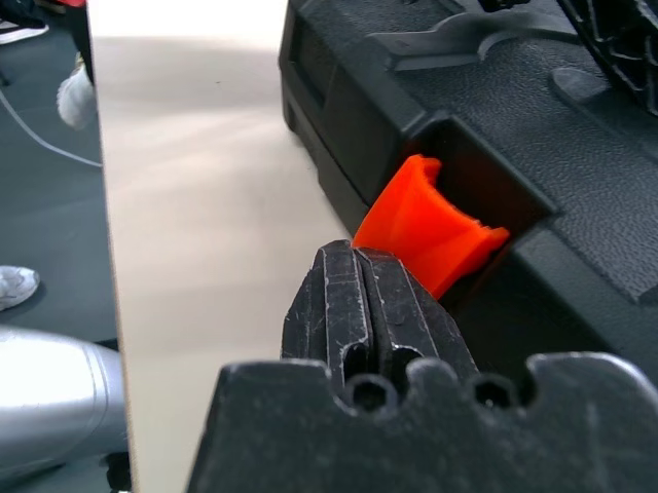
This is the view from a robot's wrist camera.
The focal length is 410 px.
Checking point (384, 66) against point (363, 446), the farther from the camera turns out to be point (384, 66).
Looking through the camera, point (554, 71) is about 0.118 m away.
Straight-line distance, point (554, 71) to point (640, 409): 0.105 m.
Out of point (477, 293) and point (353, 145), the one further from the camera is point (353, 145).
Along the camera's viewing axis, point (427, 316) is 0.069 m out.
